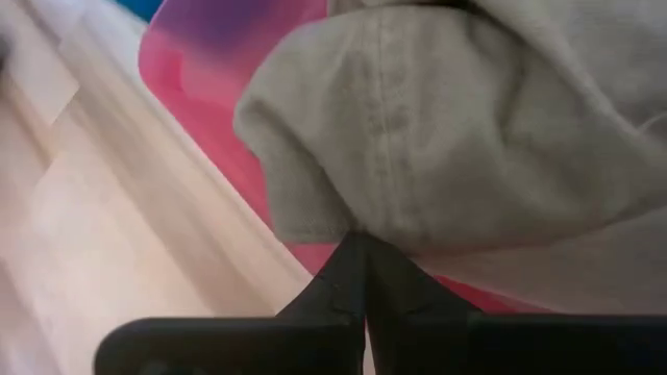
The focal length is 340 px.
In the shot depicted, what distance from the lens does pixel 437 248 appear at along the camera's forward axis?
0.108 m

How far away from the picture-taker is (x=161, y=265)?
21.7cm

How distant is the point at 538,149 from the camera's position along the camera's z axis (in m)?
0.107

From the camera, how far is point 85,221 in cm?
23.3

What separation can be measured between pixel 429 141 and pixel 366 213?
0.030m

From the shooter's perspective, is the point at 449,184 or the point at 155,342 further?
the point at 449,184

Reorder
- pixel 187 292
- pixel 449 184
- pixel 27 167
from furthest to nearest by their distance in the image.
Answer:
pixel 27 167 > pixel 187 292 > pixel 449 184

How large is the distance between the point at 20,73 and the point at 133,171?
15.5 centimetres

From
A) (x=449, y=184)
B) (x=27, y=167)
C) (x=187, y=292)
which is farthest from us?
(x=27, y=167)

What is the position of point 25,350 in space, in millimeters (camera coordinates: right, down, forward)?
(-216, 114, 238)

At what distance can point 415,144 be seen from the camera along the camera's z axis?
10.7cm

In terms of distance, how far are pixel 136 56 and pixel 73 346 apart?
0.203m

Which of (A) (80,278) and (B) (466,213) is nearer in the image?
(B) (466,213)

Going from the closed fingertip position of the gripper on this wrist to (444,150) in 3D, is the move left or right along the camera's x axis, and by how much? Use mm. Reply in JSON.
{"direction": "right", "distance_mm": 25}

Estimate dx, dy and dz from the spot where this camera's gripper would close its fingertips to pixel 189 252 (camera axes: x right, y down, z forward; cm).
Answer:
(-10.0, 2.1, 10.4)

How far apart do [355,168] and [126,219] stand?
0.185m

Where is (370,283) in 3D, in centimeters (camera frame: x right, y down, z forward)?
(1.0, 2.3, 8.3)

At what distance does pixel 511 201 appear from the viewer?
10.5 cm

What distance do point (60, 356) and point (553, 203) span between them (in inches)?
11.91

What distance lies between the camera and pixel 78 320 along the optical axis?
0.739 ft

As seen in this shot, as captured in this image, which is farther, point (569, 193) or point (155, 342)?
point (569, 193)

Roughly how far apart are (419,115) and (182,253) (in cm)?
17.4

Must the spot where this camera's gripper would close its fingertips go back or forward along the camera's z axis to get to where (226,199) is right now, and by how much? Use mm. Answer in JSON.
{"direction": "forward", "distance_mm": 101}

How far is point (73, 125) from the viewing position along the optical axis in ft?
0.814

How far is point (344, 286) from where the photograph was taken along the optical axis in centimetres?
6.9

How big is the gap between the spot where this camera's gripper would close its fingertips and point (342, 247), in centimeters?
2.0

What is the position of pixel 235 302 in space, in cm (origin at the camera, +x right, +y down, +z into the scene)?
(-5.7, 6.7, 20.1)
